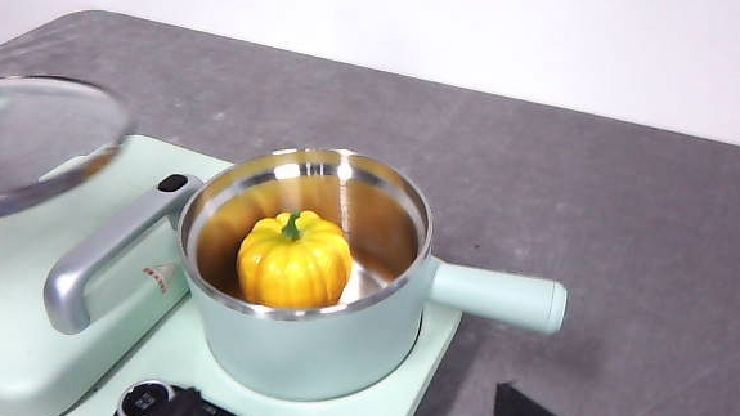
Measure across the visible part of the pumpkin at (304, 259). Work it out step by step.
True size ≈ 7.9 cm
Edge pixels: (237, 264), (351, 256)
Size in the image = √((351 − 237)² + (264 − 256)²) = 114 px
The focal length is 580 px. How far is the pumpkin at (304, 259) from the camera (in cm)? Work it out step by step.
Depth = focal length × true size ÷ size in the image = 580 × 7.9 ÷ 114 = 40.2 cm
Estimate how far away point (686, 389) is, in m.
0.43
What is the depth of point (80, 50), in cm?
87.2
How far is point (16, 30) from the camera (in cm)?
112.6
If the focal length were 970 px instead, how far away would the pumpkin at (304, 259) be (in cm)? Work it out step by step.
Depth = focal length × true size ÷ size in the image = 970 × 7.9 ÷ 114 = 67.2 cm
